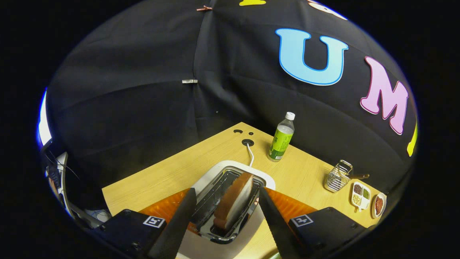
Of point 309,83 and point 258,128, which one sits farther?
point 258,128

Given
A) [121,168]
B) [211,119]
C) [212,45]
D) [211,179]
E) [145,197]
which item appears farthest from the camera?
[211,119]

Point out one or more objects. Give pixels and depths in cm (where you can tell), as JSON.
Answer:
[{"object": "table", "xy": [163, 176], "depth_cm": 36.4}, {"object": "single toaster", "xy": [227, 212]}]

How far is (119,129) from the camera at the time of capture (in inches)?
18.56

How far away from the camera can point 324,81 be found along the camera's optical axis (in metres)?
0.406

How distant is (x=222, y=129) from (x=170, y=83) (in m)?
0.483

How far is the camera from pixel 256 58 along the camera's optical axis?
0.553m

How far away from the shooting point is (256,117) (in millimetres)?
715

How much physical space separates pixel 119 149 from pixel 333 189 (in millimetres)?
979

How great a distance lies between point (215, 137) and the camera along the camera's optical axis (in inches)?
23.62

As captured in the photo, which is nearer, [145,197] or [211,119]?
[145,197]

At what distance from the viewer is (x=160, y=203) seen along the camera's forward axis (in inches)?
3.51

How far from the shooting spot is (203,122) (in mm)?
878

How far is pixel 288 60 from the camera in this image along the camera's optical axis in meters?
0.465

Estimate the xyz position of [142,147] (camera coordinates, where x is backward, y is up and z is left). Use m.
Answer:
(-0.603, -0.105, 0.488)

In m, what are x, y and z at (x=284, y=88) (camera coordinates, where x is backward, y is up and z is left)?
(-0.546, 0.221, -0.250)

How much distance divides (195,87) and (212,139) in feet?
1.341

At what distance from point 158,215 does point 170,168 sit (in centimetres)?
37.3
